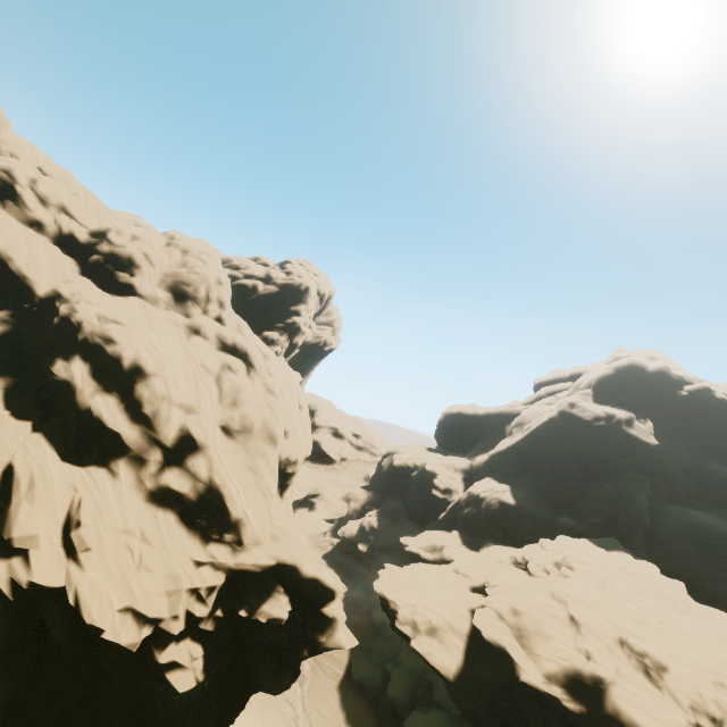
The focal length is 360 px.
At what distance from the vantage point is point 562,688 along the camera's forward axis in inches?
996

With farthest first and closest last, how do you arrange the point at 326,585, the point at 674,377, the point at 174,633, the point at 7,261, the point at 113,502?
1. the point at 674,377
2. the point at 7,261
3. the point at 326,585
4. the point at 113,502
5. the point at 174,633

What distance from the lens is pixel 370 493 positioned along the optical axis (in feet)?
236

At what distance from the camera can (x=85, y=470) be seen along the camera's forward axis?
66.0 feet

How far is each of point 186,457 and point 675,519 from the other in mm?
62035

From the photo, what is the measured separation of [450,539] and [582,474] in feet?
78.7

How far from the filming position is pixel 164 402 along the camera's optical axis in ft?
78.0

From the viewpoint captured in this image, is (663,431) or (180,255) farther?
(663,431)

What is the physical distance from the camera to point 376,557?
182ft

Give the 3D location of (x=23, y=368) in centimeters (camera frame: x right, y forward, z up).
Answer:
(-2097, 2241, -32)

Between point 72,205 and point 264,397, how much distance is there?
24.0 metres

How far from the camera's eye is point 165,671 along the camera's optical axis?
17.3 metres

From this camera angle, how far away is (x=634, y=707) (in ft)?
79.6

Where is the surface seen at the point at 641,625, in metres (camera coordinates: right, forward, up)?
(23.53, 30.80, -22.18)

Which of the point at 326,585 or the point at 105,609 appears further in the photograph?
the point at 326,585

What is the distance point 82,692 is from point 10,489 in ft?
32.8

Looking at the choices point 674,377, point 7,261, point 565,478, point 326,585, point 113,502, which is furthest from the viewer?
point 674,377

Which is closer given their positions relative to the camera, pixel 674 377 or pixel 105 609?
pixel 105 609

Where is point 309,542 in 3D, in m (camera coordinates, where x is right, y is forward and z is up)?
(-9.74, 65.62, -32.30)

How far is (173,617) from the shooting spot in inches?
713

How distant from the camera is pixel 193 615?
1881cm

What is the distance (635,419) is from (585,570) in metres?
32.8

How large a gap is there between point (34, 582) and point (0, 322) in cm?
1714
